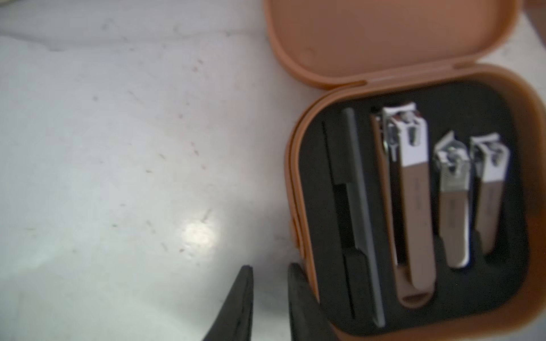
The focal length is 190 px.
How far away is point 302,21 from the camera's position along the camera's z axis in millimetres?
89

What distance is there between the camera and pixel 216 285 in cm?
9.8

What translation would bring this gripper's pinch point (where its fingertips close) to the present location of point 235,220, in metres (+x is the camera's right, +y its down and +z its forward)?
(-0.018, -0.025, 0.002)

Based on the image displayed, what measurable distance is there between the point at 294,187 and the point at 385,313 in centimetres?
6.7

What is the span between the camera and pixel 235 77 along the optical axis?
9.4 cm

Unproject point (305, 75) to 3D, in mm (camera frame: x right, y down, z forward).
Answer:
(16, -38, 85)

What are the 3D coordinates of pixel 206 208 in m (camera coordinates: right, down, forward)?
(-0.032, 0.019, 0.097)

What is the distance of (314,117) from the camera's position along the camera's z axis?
81 millimetres

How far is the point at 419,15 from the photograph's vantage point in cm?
8.8

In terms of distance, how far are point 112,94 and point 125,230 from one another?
63mm

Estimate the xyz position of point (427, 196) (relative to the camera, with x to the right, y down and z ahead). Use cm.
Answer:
(6.7, 1.2, 8.1)

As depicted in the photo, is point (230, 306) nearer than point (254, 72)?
Yes

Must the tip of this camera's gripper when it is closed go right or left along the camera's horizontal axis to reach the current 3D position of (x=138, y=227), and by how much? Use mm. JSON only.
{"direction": "left", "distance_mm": 67}

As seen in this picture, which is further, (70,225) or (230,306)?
(70,225)

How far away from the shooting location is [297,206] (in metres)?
0.08

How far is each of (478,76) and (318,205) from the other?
3.28 inches

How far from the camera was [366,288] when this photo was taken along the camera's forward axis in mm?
84

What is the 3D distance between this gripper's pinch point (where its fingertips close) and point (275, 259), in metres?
0.007

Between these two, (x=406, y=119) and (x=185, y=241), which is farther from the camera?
(x=185, y=241)

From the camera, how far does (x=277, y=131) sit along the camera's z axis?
0.10 meters

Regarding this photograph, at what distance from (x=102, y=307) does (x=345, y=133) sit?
14.3cm

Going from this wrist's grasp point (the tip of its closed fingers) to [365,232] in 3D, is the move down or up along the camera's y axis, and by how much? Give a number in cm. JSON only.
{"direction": "up", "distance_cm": 2.4}

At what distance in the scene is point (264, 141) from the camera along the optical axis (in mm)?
96

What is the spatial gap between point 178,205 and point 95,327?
0.240 ft
